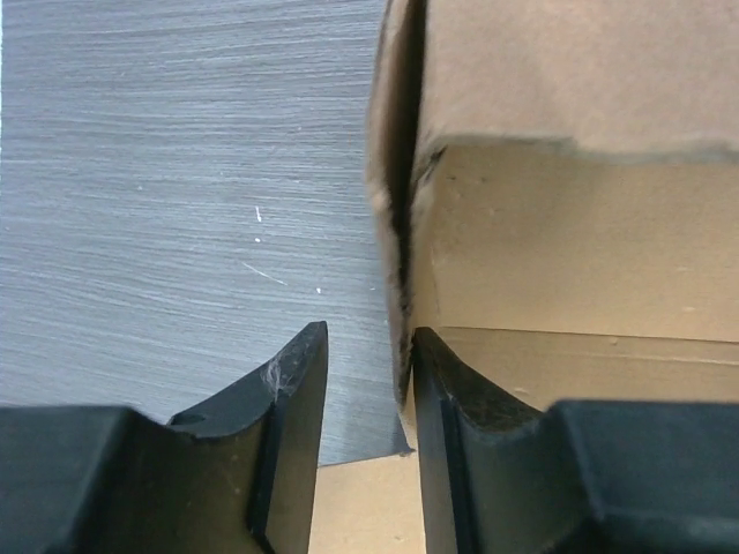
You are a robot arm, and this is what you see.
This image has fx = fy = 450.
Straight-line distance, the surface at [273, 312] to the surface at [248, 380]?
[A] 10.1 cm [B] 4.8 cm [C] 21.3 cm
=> [C] 21.3 cm
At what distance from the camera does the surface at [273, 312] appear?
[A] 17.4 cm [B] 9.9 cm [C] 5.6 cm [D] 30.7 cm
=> [D] 30.7 cm
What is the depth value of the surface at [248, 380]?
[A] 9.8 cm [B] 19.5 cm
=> [A] 9.8 cm
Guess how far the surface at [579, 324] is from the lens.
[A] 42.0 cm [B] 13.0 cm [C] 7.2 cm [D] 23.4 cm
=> [D] 23.4 cm
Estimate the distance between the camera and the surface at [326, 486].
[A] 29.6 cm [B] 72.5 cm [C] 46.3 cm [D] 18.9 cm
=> [A] 29.6 cm
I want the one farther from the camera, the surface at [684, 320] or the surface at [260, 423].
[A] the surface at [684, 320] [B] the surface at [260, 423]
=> [A] the surface at [684, 320]
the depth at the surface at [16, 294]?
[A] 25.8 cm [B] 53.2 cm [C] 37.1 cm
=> [C] 37.1 cm
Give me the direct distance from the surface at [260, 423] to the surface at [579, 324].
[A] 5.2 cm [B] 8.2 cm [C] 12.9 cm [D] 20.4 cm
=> [D] 20.4 cm
